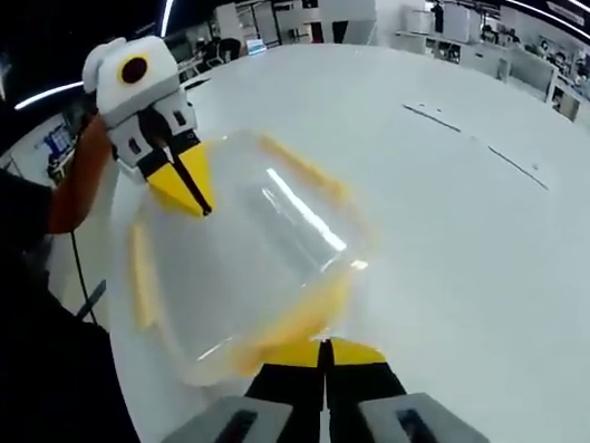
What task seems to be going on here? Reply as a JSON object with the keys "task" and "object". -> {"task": "handling a container on a table with two grippers", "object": "clear plastic container with yellow-orange edges"}
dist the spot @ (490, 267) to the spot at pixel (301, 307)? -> approximately 0.173m
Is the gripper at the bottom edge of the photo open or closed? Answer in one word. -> Closed
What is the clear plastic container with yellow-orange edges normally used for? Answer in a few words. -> Holding or storing things
